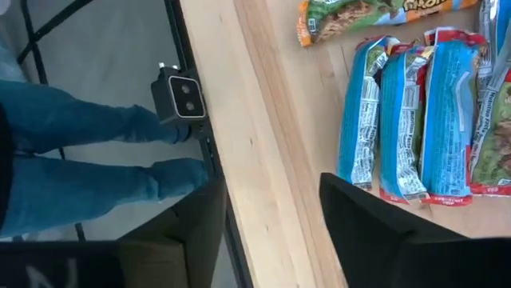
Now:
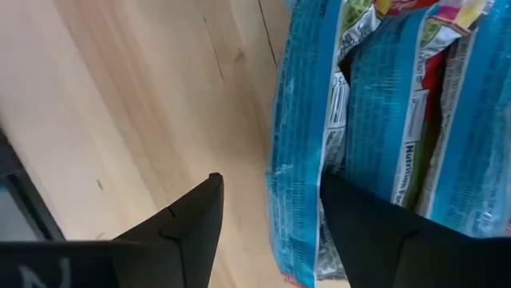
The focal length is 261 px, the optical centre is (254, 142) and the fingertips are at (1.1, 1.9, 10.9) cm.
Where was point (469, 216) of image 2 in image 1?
[442, 140]
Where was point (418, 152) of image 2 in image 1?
[418, 115]
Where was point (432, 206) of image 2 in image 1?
[425, 137]
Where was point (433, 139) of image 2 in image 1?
[424, 107]
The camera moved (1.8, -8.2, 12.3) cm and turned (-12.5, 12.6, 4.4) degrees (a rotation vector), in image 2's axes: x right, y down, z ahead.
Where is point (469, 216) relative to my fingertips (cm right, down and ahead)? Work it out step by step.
In image 1: (442, 140)
Lens distortion: small
Without the rotation = (442, 140) rotated by (12.5, -12.6, -4.4) degrees = (367, 74)
Parallax in y = 74 − 216 = -142 px
Pixels from centre = 74 − 142 = -68 px
Depth = (focal length × move down − pixels from centre × move ahead) ÷ parallax = (261 × (-8.2) − (-68) × 12.3) ÷ (-142) = (-2140.2 − (-836.4)) ÷ (-142) = -1303.8 ÷ (-142) = 9.2 cm
Right of the camera ≈ 7.7 cm
Down from the camera ≈ 2.6 cm
From the fingertips = (right, down, depth) − fingertips = (7.7, 2.6, 9.2) − (1.1, 1.9, 10.9) = (6.6, 0.7, -1.7) cm
Between the fingers? no
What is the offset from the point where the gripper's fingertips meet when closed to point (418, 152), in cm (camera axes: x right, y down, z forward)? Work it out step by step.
In image 1: (418, 115)
Lens distortion: small
Without the rotation = (418, 115) rotated by (12.5, -12.6, -4.4) degrees = (348, 51)
Parallax in y = 51 − 152 = -101 px
Pixels from centre = 51 − 142 = -91 px
Depth = (focal length × move down − pixels from centre × move ahead) ÷ parallax = (261 × (-8.2) − (-91) × 12.3) ÷ (-101) = (-2140.2 − (-1119.3)) ÷ (-101) = -1020.9 ÷ (-101) = 10.1 cm
Right of the camera = (x − centre x) × depth ÷ focal length = (418 − 254) × 10.1 ÷ 261 = 6.3 cm
Down from the camera = (y − centre y) × depth ÷ focal length = (152 − 142) × 10.1 ÷ 261 = 0.4 cm
From the fingertips = (right, down, depth) − fingertips = (6.3, 0.4, 10.1) − (1.1, 1.9, 10.9) = (5.2, -1.5, -0.8) cm
Between the fingers? no
